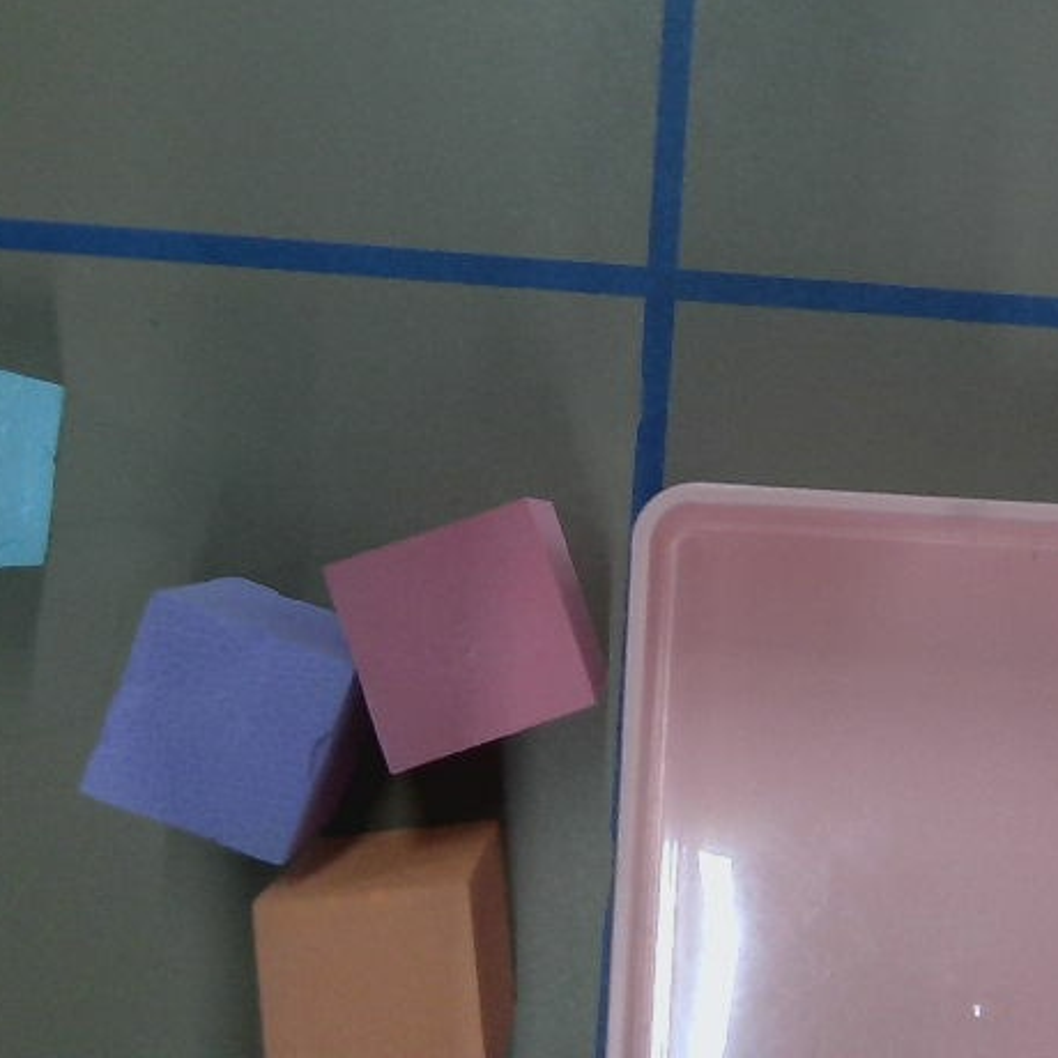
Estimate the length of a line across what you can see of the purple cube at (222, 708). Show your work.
Real size ≈ 6.7 cm
Endpoints: (124, 672), (353, 757)
Apparent size = √((353 − 124)² + (757 − 672)²) = 244 px
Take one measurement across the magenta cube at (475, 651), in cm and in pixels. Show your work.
Real size ≈ 5.9 cm
Endpoints: (435, 531), (503, 733)
Apparent size = √((503 − 435)² + (733 − 531)²) = 213 px
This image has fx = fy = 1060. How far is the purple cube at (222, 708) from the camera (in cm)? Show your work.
Distance from the camera = focal length × real size / apparent size = 1060 × 6.7 / 244 = 29.1 cm
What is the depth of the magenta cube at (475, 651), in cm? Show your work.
Distance from the camera = focal length × real size / apparent size = 1060 × 5.9 / 213 = 29.4 cm
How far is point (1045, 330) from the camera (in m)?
0.355
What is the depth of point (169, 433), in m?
0.349
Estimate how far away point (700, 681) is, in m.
0.351
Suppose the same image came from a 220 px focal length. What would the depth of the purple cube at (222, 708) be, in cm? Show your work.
Distance from the camera = focal length × real size / apparent size = 220 × 6.7 / 244 = 6.0 cm
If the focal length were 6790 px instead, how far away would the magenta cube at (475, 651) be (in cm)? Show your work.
Distance from the camera = focal length × real size / apparent size = 6790 × 5.9 / 213 = 188.1 cm
